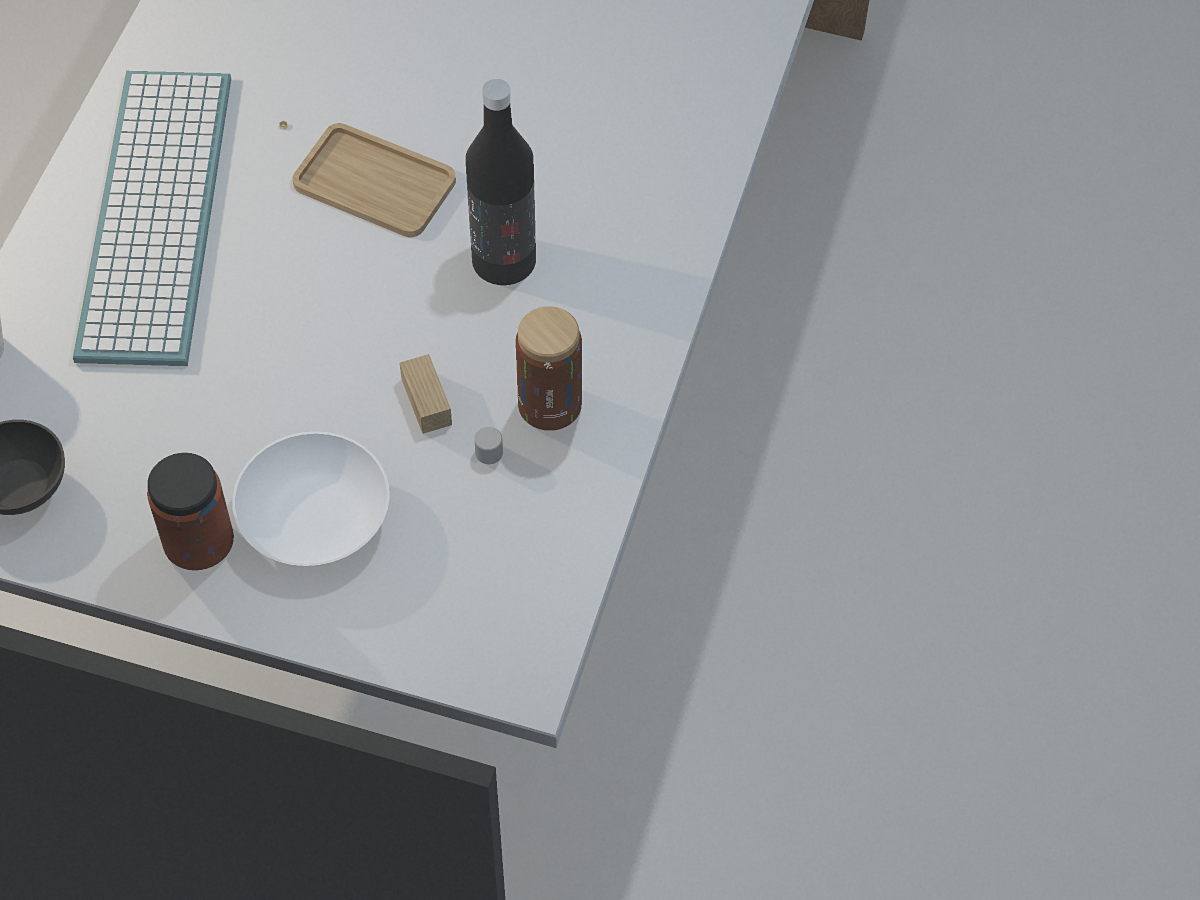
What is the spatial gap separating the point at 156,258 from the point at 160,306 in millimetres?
72

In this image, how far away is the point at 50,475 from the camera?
248.0 centimetres

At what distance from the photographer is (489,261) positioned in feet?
8.530

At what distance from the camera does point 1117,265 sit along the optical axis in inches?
135.17

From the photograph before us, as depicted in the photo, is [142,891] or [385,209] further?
[385,209]

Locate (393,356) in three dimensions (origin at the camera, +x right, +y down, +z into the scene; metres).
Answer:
(-0.237, -0.107, 2.579)

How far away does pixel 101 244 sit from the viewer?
2.644 metres

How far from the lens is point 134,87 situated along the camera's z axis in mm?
2770

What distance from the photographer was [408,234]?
2666mm

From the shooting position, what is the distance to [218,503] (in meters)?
2.352

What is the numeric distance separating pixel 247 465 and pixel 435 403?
0.219 meters

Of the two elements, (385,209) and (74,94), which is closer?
(385,209)

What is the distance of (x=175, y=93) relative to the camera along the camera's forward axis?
2.765 m

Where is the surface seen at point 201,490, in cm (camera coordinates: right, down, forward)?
(-41.4, 4.2, 233.0)

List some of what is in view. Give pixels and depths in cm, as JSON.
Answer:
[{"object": "block", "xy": [425, 393], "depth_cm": 251.2}, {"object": "jar", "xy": [549, 368], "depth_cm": 241.5}]

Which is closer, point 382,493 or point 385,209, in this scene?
point 382,493

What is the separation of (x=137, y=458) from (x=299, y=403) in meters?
0.190

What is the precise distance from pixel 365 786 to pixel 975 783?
1210 millimetres
